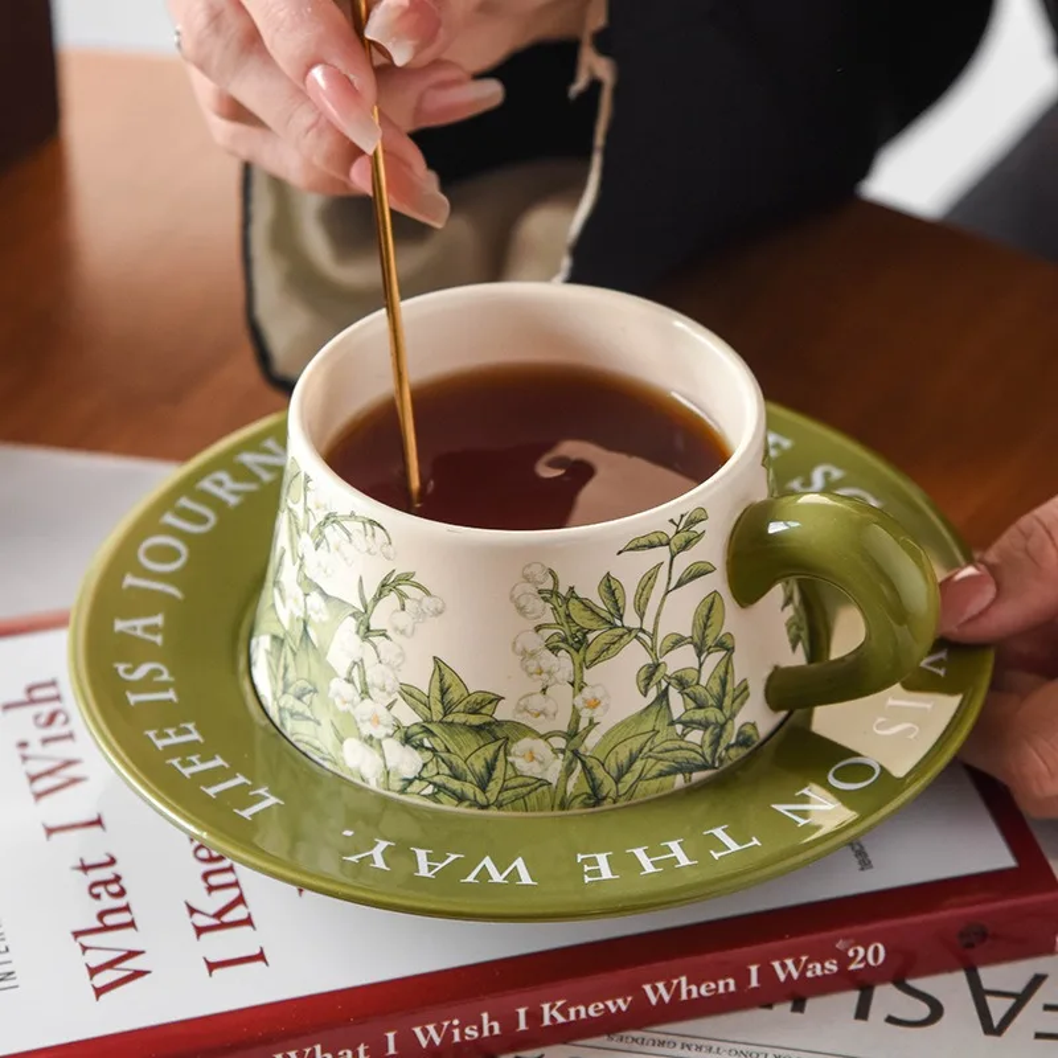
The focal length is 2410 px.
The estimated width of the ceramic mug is 11.6 cm.
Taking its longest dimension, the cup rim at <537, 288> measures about 8.5 cm.
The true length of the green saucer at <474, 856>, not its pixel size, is 15.5 cm.
